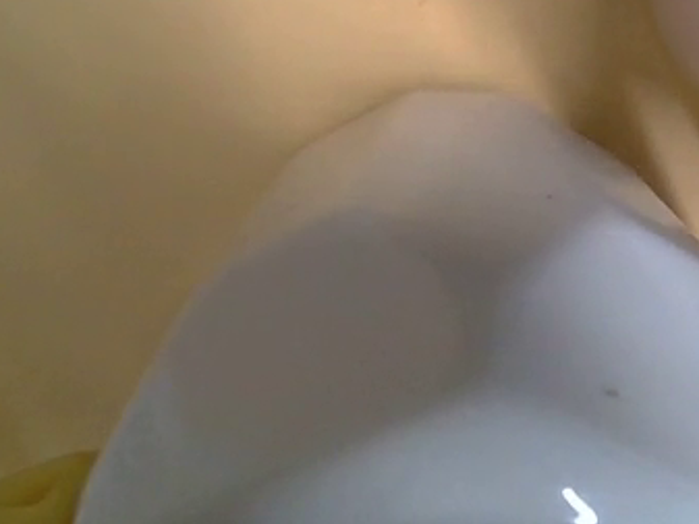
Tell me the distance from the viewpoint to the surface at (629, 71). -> approx. 155 mm
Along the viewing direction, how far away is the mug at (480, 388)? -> approx. 60 mm
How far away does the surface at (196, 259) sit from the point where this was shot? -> approx. 185 mm
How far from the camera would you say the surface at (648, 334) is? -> approx. 68 mm
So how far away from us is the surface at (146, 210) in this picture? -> approx. 183 mm
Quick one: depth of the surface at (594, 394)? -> approx. 60 mm
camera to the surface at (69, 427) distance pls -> approx. 204 mm
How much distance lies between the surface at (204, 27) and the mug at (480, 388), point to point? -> approx. 128 mm
